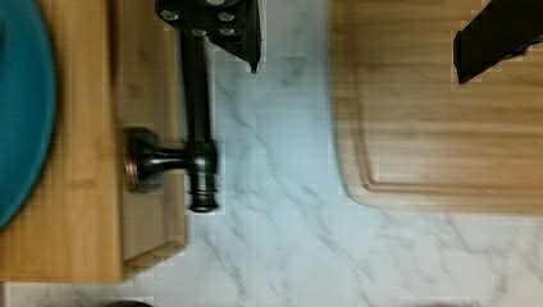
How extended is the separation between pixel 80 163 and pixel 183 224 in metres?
0.138

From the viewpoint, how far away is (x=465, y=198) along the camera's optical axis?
0.351 metres

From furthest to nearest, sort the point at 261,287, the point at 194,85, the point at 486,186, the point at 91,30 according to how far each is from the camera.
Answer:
the point at 261,287 → the point at 486,186 → the point at 194,85 → the point at 91,30

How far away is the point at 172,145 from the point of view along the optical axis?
1.231 ft

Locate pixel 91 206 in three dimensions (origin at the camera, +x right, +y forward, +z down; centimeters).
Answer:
(-12.9, 27.6, 4.0)

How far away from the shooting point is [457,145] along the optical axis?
0.353 m

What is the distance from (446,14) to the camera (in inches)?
14.05

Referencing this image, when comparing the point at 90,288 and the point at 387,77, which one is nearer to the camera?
the point at 387,77

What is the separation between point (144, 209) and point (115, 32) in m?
0.136

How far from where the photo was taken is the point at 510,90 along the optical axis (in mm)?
349

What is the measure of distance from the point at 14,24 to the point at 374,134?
0.965 ft

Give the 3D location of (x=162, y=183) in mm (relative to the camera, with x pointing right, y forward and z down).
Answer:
(-101, 344, 30)

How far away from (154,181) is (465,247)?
0.281 m

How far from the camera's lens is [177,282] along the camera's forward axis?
40.0cm

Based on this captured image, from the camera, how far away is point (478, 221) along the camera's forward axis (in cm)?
36.0

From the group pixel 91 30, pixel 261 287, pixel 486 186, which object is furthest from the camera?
pixel 261 287

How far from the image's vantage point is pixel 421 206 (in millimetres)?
356

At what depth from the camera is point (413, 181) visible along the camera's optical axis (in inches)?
14.05

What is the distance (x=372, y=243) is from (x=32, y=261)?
279 mm

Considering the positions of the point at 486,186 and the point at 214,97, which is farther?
the point at 214,97

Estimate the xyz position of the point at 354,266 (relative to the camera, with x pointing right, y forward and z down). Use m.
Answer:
(0.073, 0.375, 0.111)

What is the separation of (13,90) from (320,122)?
0.251 metres
